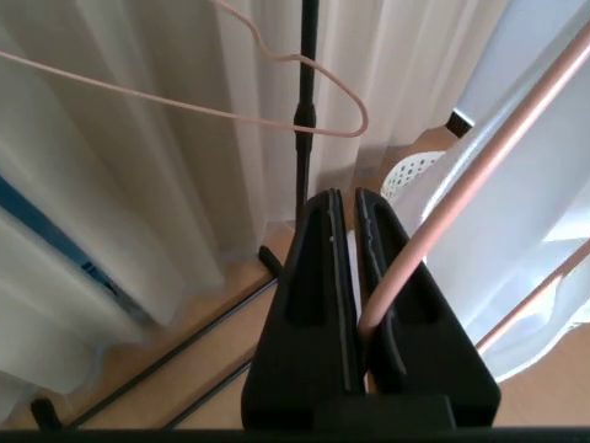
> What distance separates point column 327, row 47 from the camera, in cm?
80 centimeters
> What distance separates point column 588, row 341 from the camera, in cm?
123 centimeters
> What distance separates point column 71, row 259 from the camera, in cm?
86 centimeters
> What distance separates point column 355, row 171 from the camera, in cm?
129 centimeters
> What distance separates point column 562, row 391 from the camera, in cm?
115 centimeters
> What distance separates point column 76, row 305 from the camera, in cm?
95 centimeters
